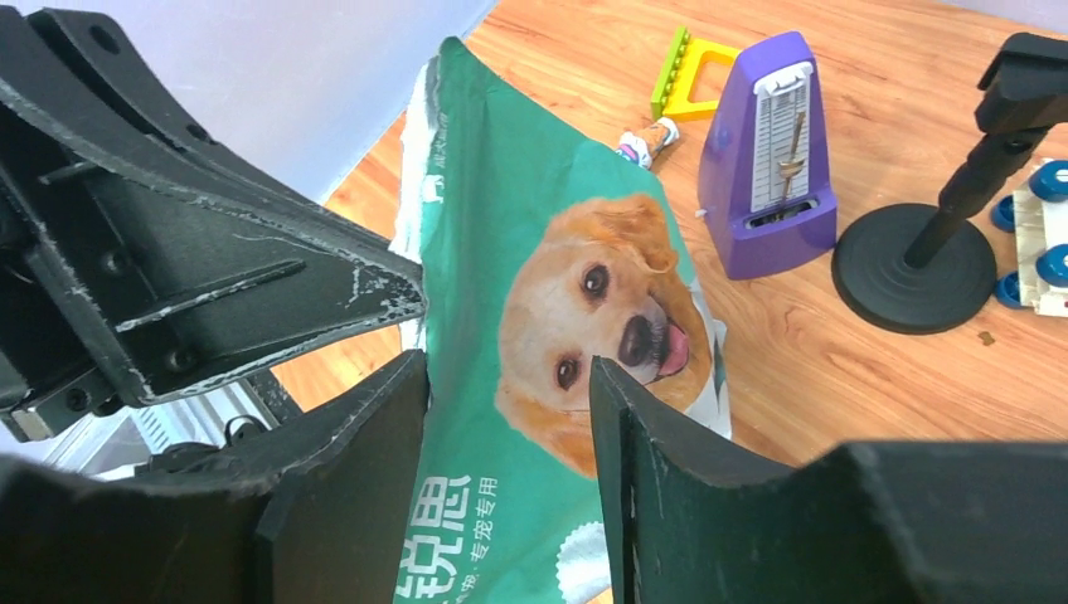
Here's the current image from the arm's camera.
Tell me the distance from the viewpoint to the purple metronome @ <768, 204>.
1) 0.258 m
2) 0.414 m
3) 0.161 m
2

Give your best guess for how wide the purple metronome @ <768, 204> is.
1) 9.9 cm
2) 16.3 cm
1

